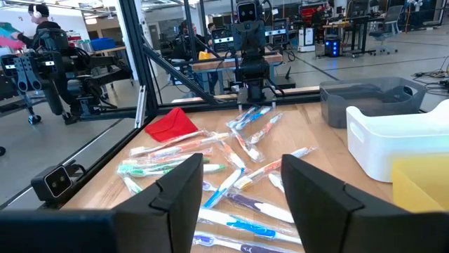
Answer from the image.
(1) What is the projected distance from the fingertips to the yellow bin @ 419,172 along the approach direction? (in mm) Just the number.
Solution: 151
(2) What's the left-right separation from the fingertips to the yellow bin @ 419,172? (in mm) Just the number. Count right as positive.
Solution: 237
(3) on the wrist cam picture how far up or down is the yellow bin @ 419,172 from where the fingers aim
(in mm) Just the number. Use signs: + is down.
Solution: 100
